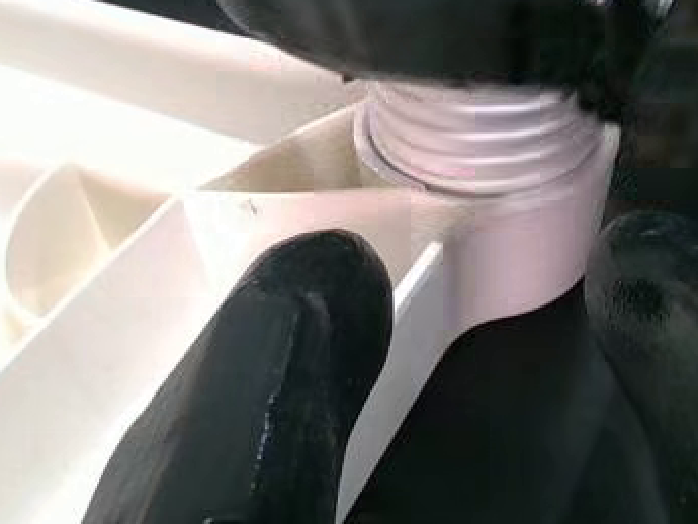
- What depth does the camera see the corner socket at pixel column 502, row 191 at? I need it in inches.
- 5.6 in
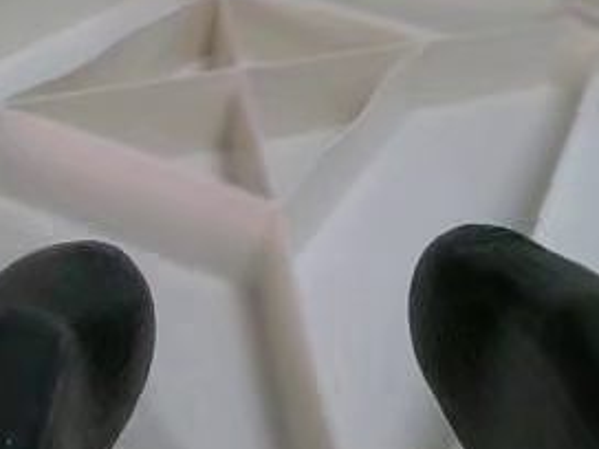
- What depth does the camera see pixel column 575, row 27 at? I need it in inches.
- 16.2 in
